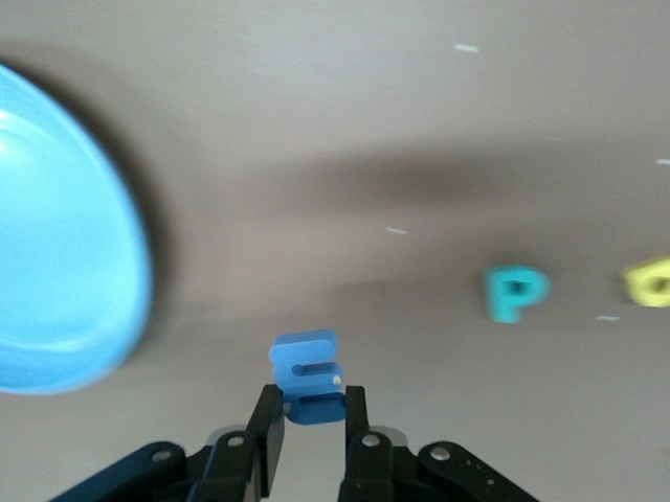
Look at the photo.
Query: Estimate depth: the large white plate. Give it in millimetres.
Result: The camera can't see the large white plate from here.
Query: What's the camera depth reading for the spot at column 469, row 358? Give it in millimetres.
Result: 243 mm
